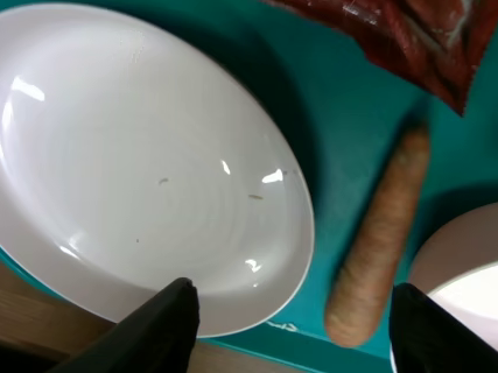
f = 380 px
The tool-frame vertical offset from the gripper line to the red wrapper at (416, 4) comes out to seven centimetres up.
The horizontal and vertical correction to target the teal tray at (336, 103) is two centimetres right and three centimetres up.
The camera is separated from the teal tray at (336, 103) by sixteen centimetres.
Relative to the end effector, the red wrapper at (416, 4) falls on the right.
The approach depth from the fingertips to the red wrapper at (416, 4) is about five centimetres.
